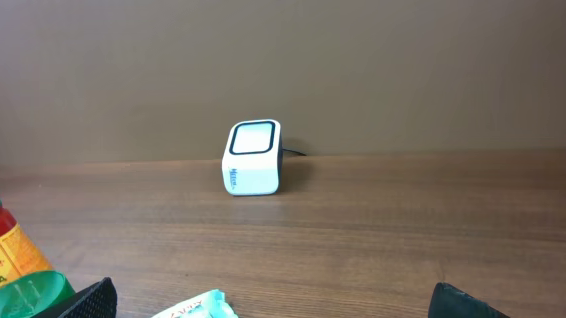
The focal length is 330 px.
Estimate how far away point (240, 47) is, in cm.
56.2
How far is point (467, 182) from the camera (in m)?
0.471
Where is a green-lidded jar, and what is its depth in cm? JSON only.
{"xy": [41, 289], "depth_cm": 25.9}
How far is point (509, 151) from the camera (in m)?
0.538
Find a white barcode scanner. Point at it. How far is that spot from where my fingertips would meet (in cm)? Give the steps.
Where the fingertips would meet: pixel (272, 298), depth: about 9.5 cm
White barcode scanner: pixel (252, 158), depth: about 50.2 cm
Forward = object depth - fingertip depth = 50.2 - 9.5 = 40.7 cm
Right of the fingertips: about -3.1 cm
Down from the fingertips: about -6.6 cm
Total distance = sqrt(forward^2 + right^2 + down^2) = sqrt(40.7^2 + (-3.1)^2 + (-6.6)^2) = 41.3 cm
